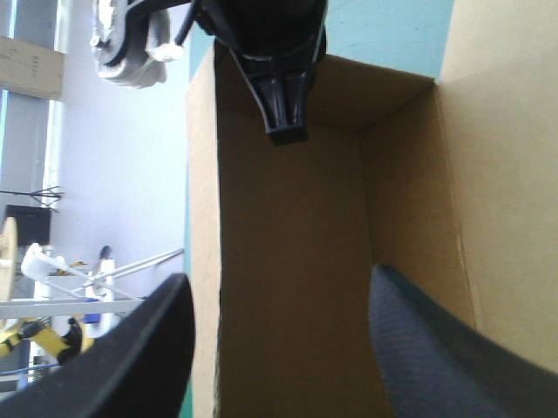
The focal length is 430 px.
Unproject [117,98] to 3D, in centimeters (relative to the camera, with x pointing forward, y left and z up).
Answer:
(374.1, 136.7, 76.7)

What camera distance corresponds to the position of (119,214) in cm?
338.9

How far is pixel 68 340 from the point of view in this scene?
310.8cm

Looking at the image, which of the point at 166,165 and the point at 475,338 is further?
the point at 166,165

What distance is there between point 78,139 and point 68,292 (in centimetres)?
248.2

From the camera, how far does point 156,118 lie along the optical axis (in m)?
3.048

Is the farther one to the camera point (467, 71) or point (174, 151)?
point (174, 151)

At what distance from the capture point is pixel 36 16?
15.566 feet

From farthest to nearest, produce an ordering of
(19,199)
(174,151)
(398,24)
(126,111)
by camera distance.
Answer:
(19,199) > (126,111) > (174,151) > (398,24)

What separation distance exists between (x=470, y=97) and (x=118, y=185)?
3.522 metres

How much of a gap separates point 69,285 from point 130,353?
286.3cm

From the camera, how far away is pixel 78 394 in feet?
0.214

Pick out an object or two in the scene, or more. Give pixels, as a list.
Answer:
- back wall (279, 279)

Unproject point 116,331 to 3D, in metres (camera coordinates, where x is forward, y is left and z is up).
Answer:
(0.086, 0.032, -0.029)

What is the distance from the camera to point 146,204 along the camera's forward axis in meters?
3.030

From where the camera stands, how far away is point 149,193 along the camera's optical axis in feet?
9.831

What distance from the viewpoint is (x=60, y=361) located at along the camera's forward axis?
3047mm

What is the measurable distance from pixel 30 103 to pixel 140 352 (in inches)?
224.40
